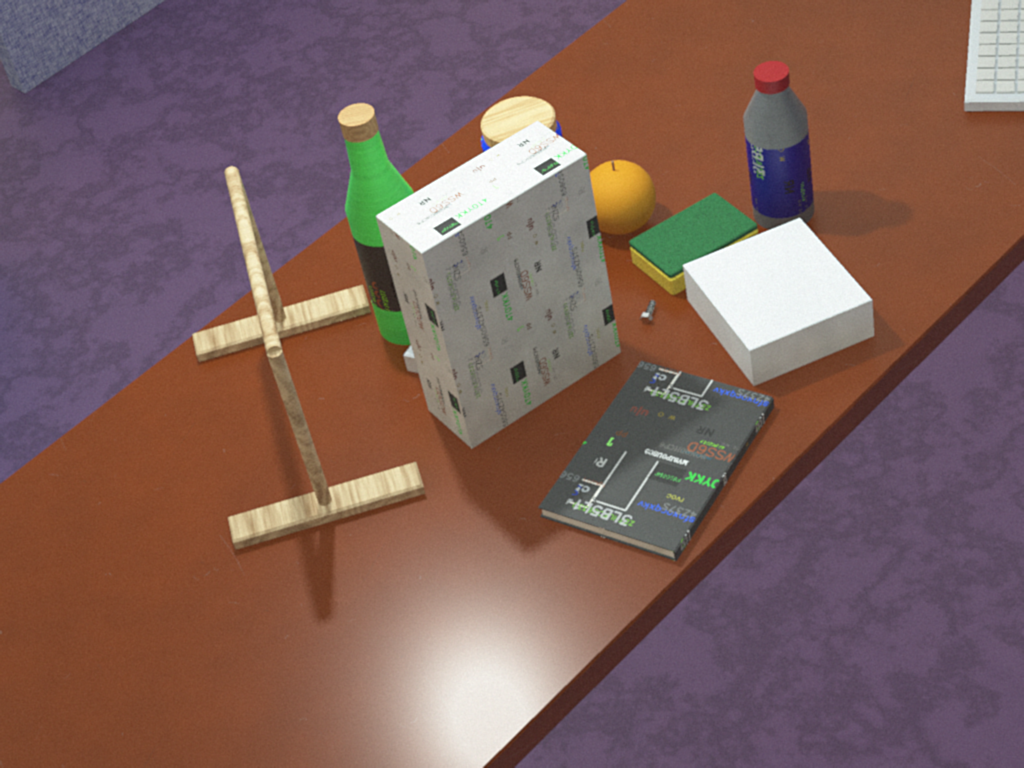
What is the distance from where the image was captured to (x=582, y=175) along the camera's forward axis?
157.4 centimetres

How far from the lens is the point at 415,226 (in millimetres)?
1534

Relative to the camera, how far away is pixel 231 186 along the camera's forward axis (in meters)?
1.661

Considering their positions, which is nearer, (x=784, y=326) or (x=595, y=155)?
(x=784, y=326)

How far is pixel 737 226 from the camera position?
1.765 meters

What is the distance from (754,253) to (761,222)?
0.304 ft

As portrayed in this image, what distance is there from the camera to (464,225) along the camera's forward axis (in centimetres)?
152.5

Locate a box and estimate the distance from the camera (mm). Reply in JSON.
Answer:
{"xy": [502, 282], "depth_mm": 1580}

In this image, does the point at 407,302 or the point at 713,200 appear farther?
the point at 713,200

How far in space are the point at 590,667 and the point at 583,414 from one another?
26.1 cm

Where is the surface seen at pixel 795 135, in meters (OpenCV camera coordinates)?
(0.244, -0.214, 1.722)

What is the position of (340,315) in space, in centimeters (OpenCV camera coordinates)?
(-15.4, -6.1, 179.5)

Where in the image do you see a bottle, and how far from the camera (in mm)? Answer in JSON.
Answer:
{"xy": [778, 150], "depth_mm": 1728}

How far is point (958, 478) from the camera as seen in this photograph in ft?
8.624

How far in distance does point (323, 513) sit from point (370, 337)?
0.219m

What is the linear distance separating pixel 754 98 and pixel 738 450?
12.80 inches

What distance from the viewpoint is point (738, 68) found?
197.5 cm

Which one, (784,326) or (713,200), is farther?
(713,200)

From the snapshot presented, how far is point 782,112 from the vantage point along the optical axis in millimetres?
1710
